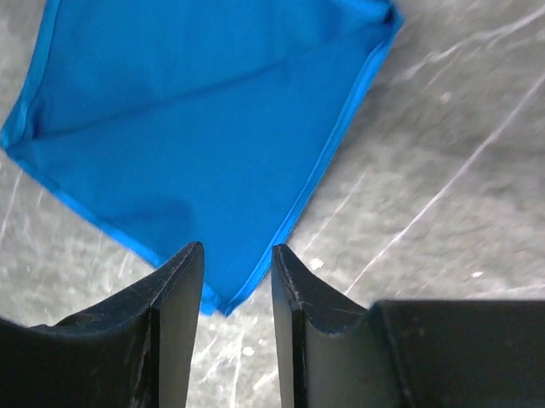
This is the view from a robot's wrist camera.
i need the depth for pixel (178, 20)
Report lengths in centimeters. About 25.9 centimetres from the camera.
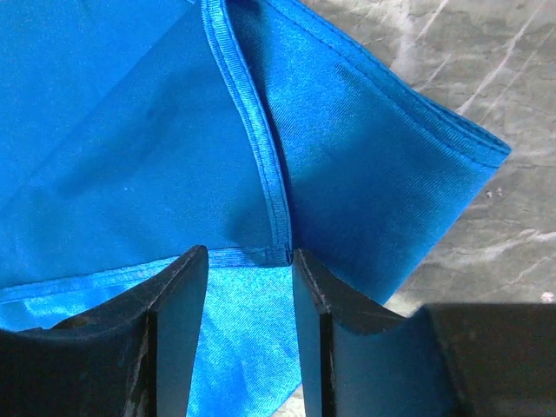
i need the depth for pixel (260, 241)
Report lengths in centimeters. About 15.4 centimetres from the camera.
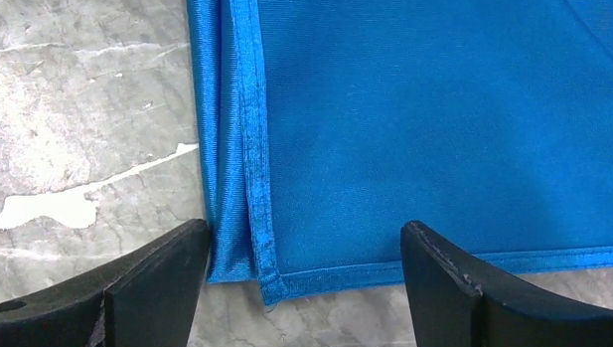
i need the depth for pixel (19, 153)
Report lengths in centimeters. About 14.5 centimetres from the camera.
